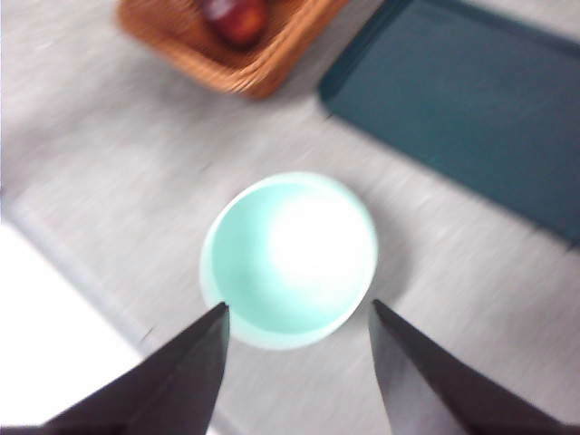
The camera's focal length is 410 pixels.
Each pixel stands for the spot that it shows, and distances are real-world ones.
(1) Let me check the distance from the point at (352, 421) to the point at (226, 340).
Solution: 20.9 cm
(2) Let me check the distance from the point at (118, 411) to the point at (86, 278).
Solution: 34.9 cm
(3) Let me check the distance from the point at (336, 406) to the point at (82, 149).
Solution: 35.6 cm
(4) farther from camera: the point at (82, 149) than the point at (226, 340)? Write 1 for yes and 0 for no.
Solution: 1
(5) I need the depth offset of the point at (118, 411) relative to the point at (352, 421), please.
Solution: -21.5 cm
